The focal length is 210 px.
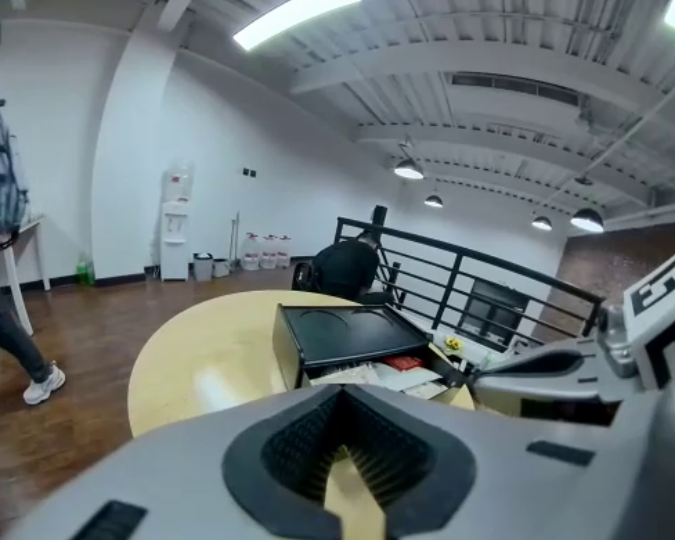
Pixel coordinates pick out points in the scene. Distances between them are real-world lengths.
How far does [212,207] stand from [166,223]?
663 millimetres

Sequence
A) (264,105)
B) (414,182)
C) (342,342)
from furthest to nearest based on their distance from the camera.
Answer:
(414,182) → (264,105) → (342,342)

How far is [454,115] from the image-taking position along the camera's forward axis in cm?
259.0

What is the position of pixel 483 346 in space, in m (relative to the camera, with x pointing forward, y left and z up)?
(1.739, -1.446, -0.747)

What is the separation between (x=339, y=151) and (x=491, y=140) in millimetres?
2681

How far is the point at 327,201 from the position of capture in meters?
3.952

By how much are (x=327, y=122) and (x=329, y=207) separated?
1564mm

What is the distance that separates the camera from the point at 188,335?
339 millimetres

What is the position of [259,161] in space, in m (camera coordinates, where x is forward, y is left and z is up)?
(2.694, 1.099, 1.545)

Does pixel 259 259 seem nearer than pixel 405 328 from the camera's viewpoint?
No

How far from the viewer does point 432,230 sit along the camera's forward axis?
567.3cm

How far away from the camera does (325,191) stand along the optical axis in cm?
385.4

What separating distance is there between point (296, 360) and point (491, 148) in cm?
398.9

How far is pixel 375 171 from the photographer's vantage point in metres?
4.863

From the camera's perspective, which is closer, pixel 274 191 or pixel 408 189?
pixel 274 191

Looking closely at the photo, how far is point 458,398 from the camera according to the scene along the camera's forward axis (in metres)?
0.309

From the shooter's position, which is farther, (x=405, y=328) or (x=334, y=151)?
(x=334, y=151)

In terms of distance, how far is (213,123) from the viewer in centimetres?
203.1

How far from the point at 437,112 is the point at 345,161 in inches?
76.24

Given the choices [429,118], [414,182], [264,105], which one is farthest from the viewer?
[414,182]

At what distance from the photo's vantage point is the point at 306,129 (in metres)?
3.077

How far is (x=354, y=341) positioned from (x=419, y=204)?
6306 millimetres

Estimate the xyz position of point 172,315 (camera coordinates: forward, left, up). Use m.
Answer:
(1.439, 1.364, -0.356)
